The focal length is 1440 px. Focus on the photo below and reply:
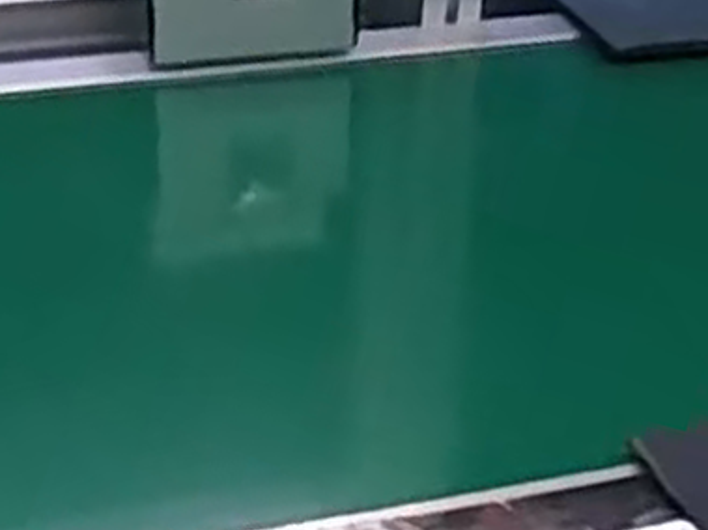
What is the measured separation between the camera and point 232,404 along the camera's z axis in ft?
3.96

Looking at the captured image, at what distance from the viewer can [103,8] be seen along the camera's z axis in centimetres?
95.4

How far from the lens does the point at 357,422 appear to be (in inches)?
47.52

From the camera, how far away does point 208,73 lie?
0.84 metres

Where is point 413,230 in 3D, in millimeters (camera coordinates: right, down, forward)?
(43, -25, 1048)

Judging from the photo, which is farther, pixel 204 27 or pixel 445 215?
pixel 445 215

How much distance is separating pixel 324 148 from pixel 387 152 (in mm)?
114

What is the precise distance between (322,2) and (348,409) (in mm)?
460

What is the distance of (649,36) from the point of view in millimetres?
891

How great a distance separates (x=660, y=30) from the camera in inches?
35.41

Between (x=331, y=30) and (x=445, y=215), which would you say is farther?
(x=445, y=215)

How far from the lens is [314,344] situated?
121.4 centimetres

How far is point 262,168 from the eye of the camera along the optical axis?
897 mm

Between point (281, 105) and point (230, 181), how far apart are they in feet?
0.19

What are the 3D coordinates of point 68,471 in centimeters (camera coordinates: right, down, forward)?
(-23.2, 16.8, 115.9)

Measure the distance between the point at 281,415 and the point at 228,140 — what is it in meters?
0.40

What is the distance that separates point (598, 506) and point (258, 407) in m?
0.72

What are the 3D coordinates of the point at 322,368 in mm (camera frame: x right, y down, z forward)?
(-27, 87, 1214)

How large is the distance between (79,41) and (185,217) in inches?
5.37

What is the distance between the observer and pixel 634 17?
35.94 inches
